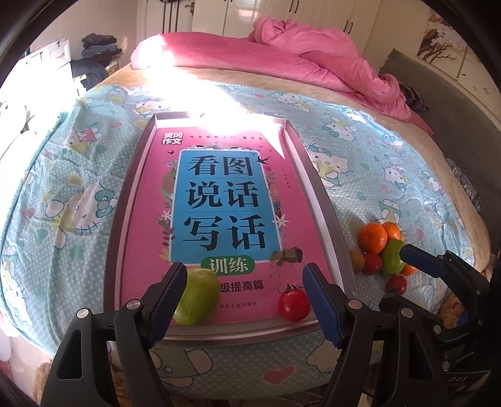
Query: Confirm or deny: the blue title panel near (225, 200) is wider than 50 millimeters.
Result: yes
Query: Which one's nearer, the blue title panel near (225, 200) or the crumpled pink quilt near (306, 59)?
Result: the blue title panel
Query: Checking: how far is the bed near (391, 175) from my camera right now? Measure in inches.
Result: approximately 13.4 inches
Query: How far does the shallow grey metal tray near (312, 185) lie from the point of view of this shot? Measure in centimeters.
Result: approximately 23.4 centimeters
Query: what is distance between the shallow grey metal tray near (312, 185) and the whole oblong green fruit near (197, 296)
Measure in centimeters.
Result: approximately 18.7 centimeters
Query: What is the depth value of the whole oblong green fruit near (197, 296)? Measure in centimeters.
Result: approximately 12.4 centimeters
